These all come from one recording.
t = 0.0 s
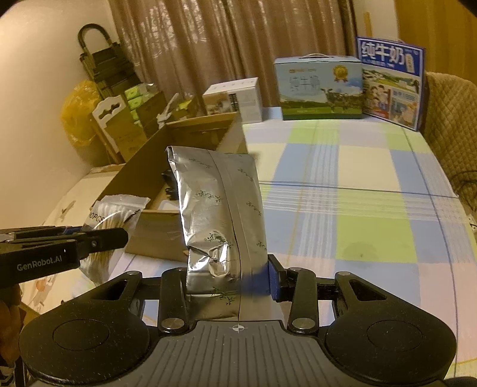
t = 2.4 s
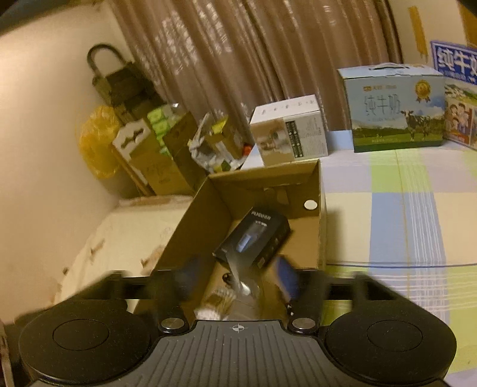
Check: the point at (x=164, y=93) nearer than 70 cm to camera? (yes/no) No.
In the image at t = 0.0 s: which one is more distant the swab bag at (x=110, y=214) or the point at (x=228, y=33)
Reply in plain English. Between the swab bag at (x=110, y=214) and the point at (x=228, y=33), the object deeper in the scene is the point at (x=228, y=33).
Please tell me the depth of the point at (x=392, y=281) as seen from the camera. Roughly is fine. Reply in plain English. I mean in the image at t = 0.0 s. From the lens, the point at (x=392, y=281) is about 26 cm away.
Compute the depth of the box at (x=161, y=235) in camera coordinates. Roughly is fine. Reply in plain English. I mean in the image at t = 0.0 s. The depth of the box at (x=161, y=235) is 33 cm.
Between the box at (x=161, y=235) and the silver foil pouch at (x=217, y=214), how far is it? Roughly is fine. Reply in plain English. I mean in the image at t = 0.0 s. The distance of the silver foil pouch at (x=217, y=214) from the box at (x=161, y=235) is about 24 cm.
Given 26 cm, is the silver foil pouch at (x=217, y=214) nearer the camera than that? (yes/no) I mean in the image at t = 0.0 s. Yes.
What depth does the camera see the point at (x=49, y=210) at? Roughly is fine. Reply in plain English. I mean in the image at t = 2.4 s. The distance between the lens and the point at (x=49, y=210) is 107 cm.
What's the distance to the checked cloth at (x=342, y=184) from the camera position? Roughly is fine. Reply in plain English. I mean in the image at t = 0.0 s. Looking through the camera, the checked cloth at (x=342, y=184) is about 43 cm away.
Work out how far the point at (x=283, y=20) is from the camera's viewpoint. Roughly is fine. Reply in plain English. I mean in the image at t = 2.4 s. The depth of the point at (x=283, y=20) is 98 cm.
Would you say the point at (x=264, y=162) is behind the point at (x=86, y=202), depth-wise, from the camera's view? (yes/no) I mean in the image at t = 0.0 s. No.
